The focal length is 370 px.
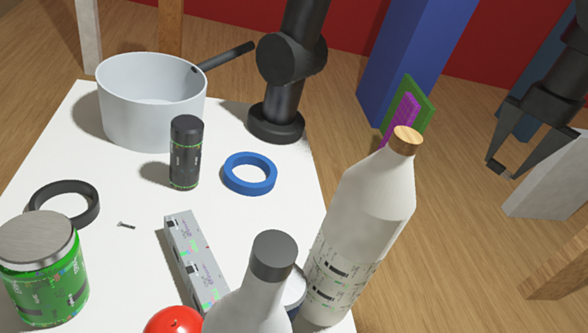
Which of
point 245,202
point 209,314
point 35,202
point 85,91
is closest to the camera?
point 209,314

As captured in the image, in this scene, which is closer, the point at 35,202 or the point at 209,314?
the point at 209,314

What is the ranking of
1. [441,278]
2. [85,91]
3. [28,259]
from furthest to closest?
[441,278]
[85,91]
[28,259]

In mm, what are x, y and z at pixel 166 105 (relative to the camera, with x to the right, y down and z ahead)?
(-224, -108, 645)

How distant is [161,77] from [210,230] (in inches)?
15.66

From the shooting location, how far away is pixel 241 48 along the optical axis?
842 mm

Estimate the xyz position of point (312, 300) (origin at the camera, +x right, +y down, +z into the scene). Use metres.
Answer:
(0.025, 0.182, 0.497)

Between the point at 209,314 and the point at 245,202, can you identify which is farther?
the point at 245,202

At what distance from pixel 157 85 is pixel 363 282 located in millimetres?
625

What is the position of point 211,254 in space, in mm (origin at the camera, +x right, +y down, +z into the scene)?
(-118, 126, 525)

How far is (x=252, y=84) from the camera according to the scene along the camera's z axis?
9.338 feet

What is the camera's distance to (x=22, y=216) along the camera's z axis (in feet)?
1.301

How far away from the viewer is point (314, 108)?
278.7 centimetres

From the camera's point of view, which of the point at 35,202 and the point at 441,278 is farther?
the point at 441,278

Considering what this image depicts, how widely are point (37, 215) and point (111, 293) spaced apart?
0.492ft

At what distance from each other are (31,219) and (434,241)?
6.402 ft

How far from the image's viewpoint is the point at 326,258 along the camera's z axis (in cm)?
44.7

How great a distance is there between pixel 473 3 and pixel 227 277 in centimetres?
236.0

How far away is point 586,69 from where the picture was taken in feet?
1.480

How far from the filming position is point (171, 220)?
0.552 meters

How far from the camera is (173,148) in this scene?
0.598m

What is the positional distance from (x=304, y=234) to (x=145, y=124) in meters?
0.345

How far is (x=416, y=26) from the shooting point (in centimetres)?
228.4
